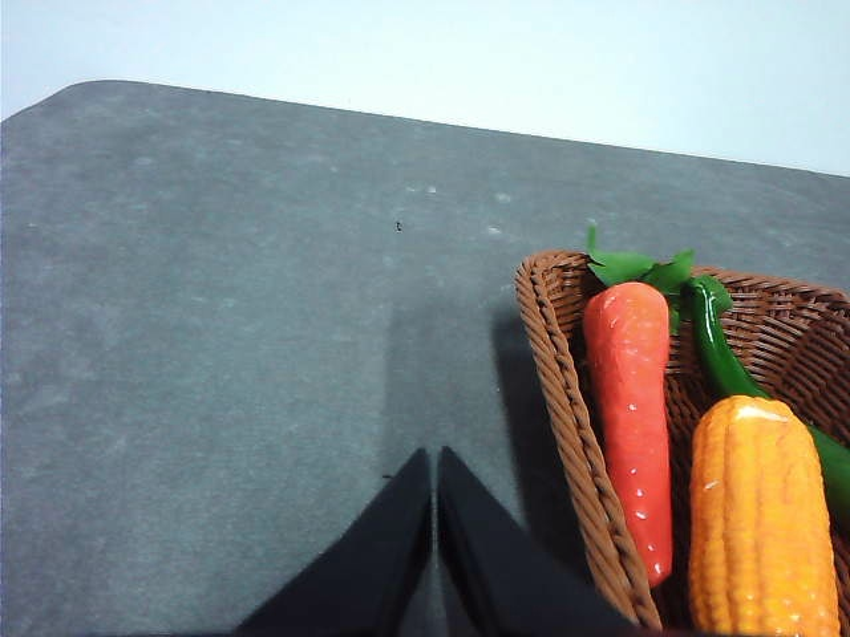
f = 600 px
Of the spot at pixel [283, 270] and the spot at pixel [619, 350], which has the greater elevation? The spot at pixel [619, 350] is higher.
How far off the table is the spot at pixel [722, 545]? Its height is 5.1 centimeters.
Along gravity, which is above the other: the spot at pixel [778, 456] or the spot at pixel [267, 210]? It's the spot at pixel [778, 456].
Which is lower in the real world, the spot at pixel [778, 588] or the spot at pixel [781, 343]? The spot at pixel [781, 343] is lower.
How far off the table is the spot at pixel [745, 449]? Its height is 5.8 centimeters.
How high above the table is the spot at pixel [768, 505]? Its height is 6.0 centimeters.
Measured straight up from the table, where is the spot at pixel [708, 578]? Its height is 4.6 centimeters.
